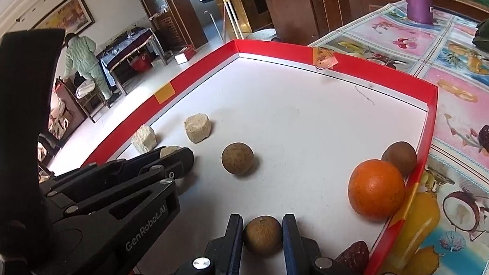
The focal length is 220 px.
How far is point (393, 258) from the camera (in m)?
0.104
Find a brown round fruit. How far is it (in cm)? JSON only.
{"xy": [263, 236], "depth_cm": 11.3}
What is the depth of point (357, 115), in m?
0.175
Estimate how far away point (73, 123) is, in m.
2.801
